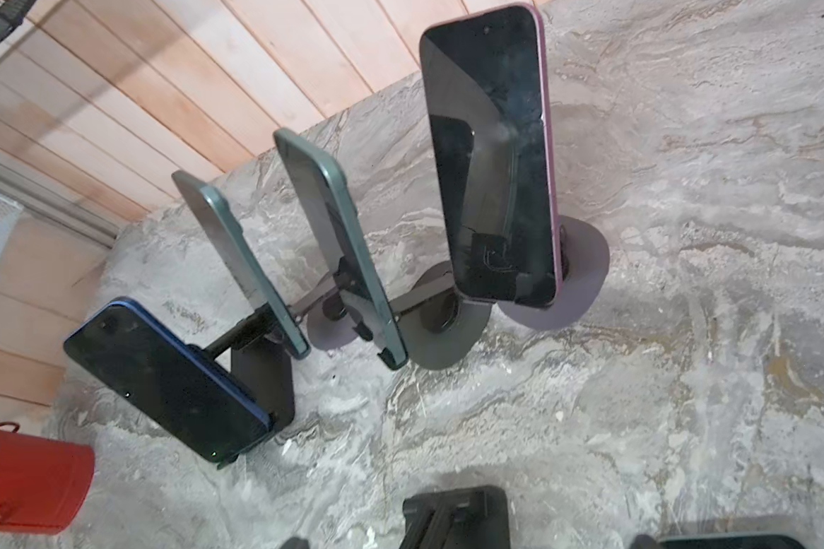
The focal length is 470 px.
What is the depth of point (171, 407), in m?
0.370
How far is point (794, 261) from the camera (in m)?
0.264
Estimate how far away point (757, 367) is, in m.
0.252
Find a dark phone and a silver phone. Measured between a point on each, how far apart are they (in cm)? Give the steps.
Dark phone: at (482, 54), depth ≈ 23.9 cm
Silver phone: at (204, 198), depth ≈ 30.1 cm
Difference across the image ≈ 18.2 cm
Depth difference = 30.1 - 23.9 = 6.2 cm
Total distance = √(difference across the image² + depth difference²) = √(18.2² + 6.2²) = 19.2 cm
